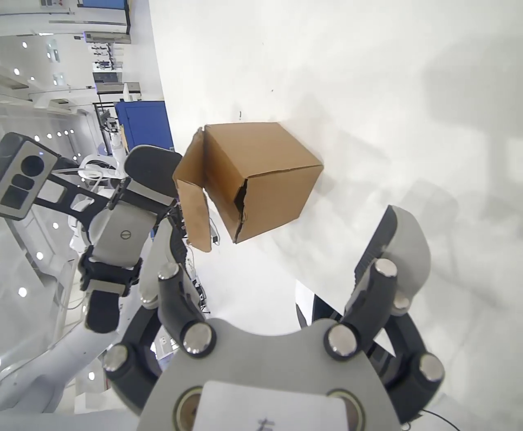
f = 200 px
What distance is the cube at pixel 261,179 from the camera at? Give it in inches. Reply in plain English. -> From the viewpoint of this photo, the cube at pixel 261,179 is 5.8in away.
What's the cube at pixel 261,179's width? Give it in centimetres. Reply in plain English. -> Measured across, the cube at pixel 261,179 comes to 12.5cm.
